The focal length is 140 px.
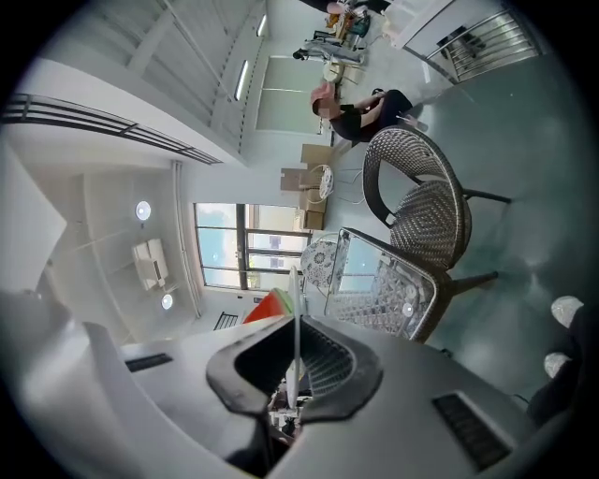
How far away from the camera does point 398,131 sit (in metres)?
0.301

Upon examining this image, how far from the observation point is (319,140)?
3689 millimetres

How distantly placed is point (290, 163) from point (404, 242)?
4069 millimetres

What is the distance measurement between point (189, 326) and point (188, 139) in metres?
5.505

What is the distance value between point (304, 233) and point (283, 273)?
165.4 cm

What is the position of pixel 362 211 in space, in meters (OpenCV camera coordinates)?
(0.814, -0.414, 1.714)

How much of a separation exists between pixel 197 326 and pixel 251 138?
6.433 metres

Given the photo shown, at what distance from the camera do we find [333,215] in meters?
2.790

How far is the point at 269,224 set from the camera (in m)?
4.600

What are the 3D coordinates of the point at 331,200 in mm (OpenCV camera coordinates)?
(709, -952, 2996)

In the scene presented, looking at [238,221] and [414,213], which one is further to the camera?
[238,221]

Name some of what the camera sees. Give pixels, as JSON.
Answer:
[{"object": "watermelon", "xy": [272, 306]}, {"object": "plate", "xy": [297, 291]}]

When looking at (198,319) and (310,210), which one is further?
(198,319)

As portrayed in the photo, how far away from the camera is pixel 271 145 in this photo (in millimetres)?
3607

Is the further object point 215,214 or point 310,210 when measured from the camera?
point 215,214

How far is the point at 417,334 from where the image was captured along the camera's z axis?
231mm

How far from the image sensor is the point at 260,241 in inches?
187.54

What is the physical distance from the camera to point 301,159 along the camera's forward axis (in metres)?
3.520
